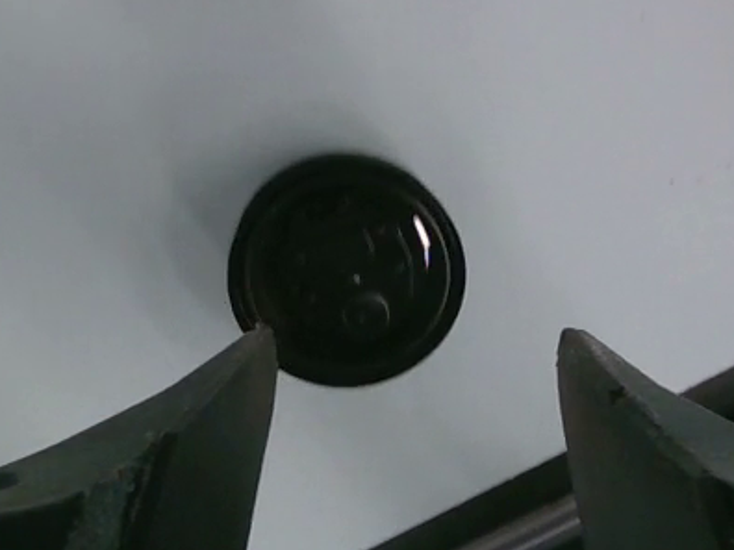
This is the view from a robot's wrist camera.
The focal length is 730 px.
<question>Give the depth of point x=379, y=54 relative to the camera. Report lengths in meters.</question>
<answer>0.292 meters.</answer>
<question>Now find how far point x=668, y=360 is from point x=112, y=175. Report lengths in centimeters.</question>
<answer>Around 26.6 centimeters, point to point.</answer>
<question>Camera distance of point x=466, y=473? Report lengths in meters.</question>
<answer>It's about 0.357 meters away.</answer>
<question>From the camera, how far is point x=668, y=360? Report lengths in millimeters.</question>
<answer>341 millimeters from the camera.</answer>
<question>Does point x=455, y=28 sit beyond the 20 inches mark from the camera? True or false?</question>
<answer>False</answer>
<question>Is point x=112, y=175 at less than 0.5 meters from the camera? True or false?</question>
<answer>True</answer>
